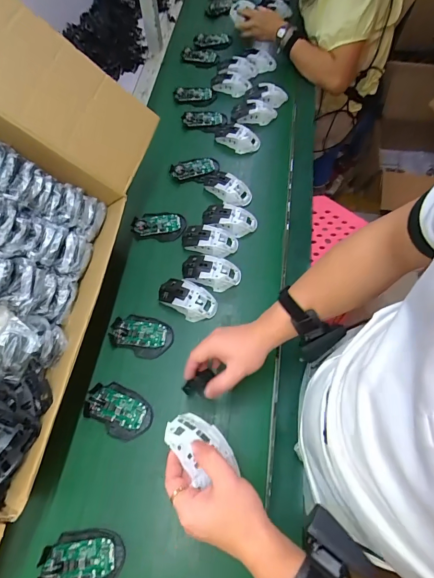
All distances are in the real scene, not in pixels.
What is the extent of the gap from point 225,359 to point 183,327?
17.7 centimetres

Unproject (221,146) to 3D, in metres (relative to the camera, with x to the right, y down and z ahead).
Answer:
(0.011, -0.348, 0.829)

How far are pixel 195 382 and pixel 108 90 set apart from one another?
532mm

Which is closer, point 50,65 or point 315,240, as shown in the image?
point 50,65

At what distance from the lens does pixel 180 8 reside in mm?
1061

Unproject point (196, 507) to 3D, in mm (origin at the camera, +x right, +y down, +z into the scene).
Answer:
(-21, 223, 364)

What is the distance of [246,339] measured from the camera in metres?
0.501

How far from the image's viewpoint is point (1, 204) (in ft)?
1.648

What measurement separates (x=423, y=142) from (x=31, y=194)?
1753 millimetres

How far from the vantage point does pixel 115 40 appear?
99.3 cm

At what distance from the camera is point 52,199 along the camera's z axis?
0.561 m

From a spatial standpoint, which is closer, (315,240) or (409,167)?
(315,240)

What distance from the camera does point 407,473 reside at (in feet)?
0.906

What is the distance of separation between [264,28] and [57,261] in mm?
847

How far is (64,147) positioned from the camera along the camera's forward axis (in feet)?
2.178

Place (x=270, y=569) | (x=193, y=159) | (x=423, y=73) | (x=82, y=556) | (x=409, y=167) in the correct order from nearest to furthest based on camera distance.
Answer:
(x=270, y=569), (x=82, y=556), (x=193, y=159), (x=423, y=73), (x=409, y=167)

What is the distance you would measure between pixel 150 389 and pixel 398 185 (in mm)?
1519

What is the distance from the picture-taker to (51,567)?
49.3 cm

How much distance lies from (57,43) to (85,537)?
2.491 ft

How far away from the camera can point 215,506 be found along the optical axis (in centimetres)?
36.0

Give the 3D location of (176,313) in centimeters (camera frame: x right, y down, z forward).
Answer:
(-7.8, 4.7, 67.1)

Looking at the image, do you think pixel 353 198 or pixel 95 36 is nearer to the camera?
pixel 95 36

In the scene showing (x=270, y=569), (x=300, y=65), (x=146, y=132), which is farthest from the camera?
(x=300, y=65)
